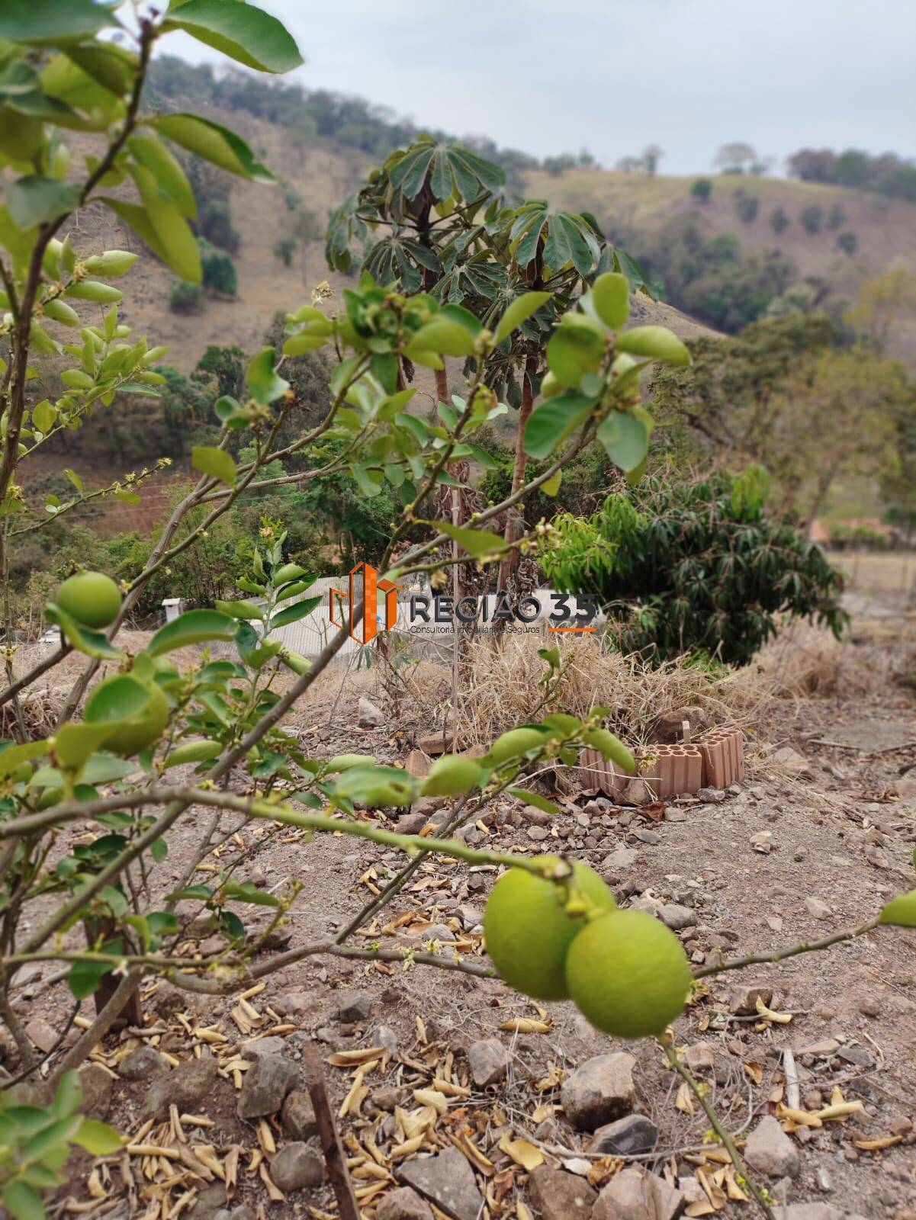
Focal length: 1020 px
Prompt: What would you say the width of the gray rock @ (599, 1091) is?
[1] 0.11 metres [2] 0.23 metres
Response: [1] 0.11 metres

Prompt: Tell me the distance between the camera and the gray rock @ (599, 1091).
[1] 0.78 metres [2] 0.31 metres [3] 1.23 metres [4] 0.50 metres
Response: [3] 1.23 metres

